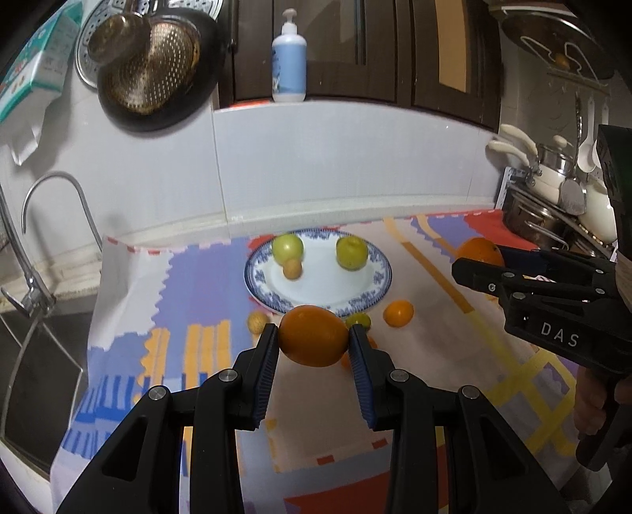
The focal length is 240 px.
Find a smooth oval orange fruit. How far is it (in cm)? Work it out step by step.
Location: (313, 341)
Edge pixels: (306, 365), (320, 307)
Size in pixels = √((320 − 306)² + (365 − 307)²) = 60 px
Real size ≈ 3.0 cm
Depth = focal length × real size ÷ size in pixels = 240 × 3.0 ÷ 60 = 12.0 cm
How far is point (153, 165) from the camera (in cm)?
32.5
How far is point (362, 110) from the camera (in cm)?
36.2
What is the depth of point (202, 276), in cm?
36.1
